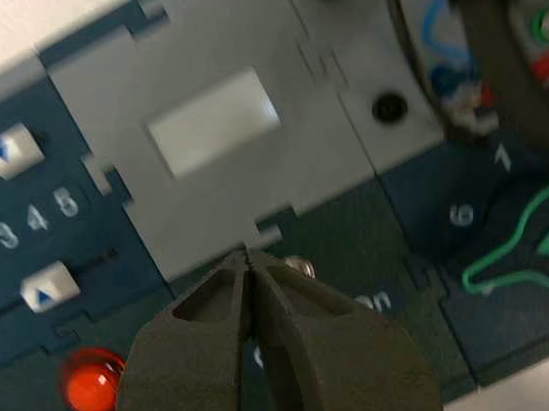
Operator: From this photo, how wide is the pale display @ (212, 133)? Report lengths in mm. No need to be exact. Write numbers in words.
Robot: Twenty-six millimetres
Operator: What is the true length of the pale display @ (212, 133), not its size in pixels? Report lengths in mm. No need to be exact. Write numbers in words.
Robot: Forty-nine millimetres
Operator: Range to the pale display @ (212, 133)? Report lengths in mm. No need to be exact. Write numbers in words.
Robot: One hundred eighty-one millimetres
